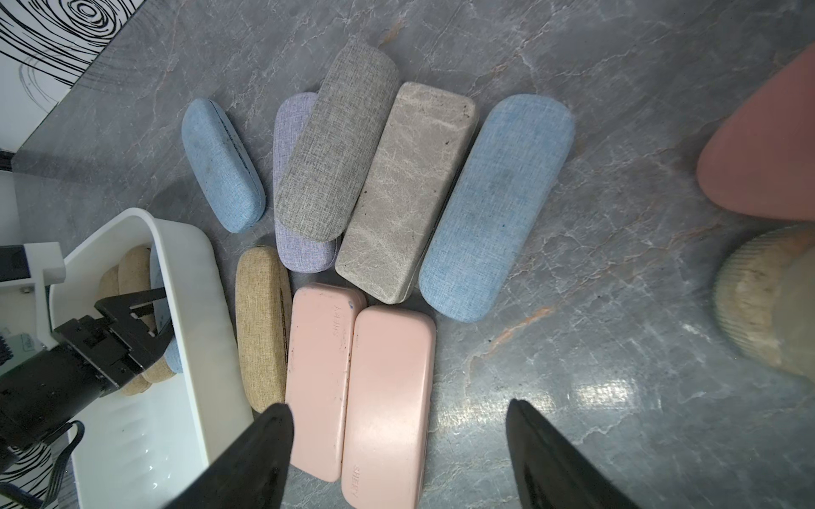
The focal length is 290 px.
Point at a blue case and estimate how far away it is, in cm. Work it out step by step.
Location: (516, 160)
Edge pixels: (455, 186), (533, 223)
Span in the image = sqrt((533 - 455)**2 + (223 - 186)**2) = 86 px
Actual span ~ 5.9 cm
Distance from the camera = focal length * actual span / span in the image = 290 * 5.9 / 86 = 19.9 cm
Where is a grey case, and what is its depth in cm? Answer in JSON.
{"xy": [434, 117], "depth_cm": 21.7}
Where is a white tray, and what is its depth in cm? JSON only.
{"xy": [157, 435], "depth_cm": 39.7}
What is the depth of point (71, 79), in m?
0.524
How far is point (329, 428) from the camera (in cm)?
25.5
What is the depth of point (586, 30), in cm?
20.9
